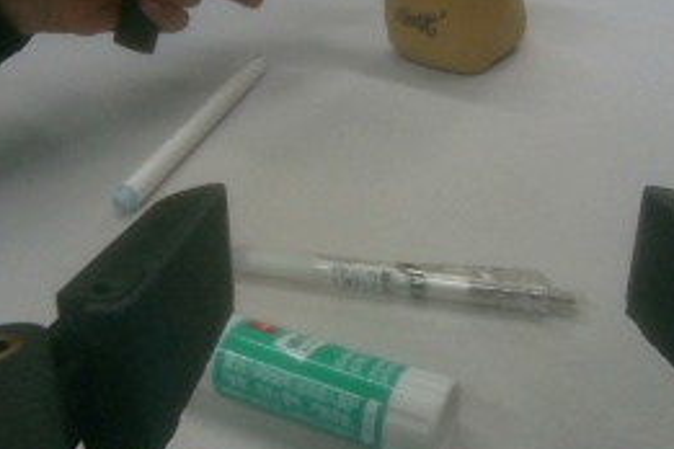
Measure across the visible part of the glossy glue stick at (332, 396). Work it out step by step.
Real size ~ 2.4 cm
Endpoints: (319, 430), (352, 349)
Size in the image = sqrt((352 - 319)**2 + (430 - 349)**2) = 87 px
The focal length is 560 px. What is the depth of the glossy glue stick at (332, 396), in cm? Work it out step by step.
Depth = focal length * real size / size in the image = 560 * 2.4 / 87 = 15.4 cm
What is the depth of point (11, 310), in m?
0.231
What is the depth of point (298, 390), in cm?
15.8
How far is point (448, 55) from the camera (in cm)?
32.4
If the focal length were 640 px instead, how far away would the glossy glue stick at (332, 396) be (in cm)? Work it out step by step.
Depth = focal length * real size / size in the image = 640 * 2.4 / 87 = 17.7 cm
